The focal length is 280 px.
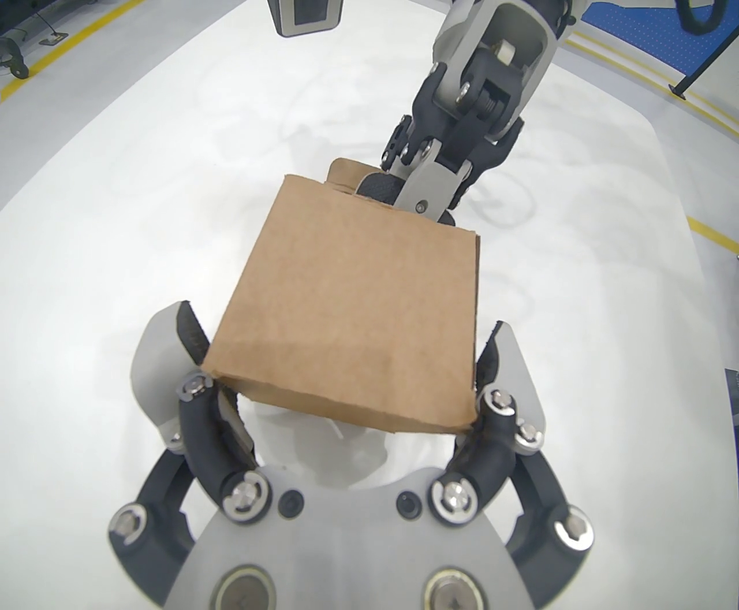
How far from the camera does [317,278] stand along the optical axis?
0.312 feet

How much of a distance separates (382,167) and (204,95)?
195 mm

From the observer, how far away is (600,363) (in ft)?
0.644

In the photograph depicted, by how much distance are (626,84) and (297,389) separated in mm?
3247

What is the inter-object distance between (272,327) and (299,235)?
0.038 meters

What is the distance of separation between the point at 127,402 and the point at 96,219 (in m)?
0.124

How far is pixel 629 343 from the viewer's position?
20.8cm

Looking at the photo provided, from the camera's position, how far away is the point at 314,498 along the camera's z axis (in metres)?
0.057

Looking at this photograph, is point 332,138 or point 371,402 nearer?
point 371,402

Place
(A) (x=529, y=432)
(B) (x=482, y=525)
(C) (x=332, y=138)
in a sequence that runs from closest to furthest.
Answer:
(B) (x=482, y=525) → (A) (x=529, y=432) → (C) (x=332, y=138)

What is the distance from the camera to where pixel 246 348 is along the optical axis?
0.266 feet

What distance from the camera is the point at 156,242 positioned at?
174 millimetres

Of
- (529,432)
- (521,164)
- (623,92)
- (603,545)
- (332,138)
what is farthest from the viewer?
(623,92)

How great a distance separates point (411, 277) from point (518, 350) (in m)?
0.048

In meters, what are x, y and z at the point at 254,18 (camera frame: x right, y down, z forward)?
(-0.114, -0.338, 0.295)

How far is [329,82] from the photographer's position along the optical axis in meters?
0.267

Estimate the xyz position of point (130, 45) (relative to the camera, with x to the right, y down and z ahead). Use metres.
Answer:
(-1.096, -1.307, 1.210)

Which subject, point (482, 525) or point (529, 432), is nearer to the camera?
point (482, 525)

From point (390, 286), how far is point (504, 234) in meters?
0.180

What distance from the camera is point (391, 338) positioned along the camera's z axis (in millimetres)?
90

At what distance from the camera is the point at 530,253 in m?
0.225

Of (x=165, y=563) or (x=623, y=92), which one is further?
(x=623, y=92)

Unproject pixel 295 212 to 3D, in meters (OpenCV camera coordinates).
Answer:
(-0.022, -0.038, 0.108)
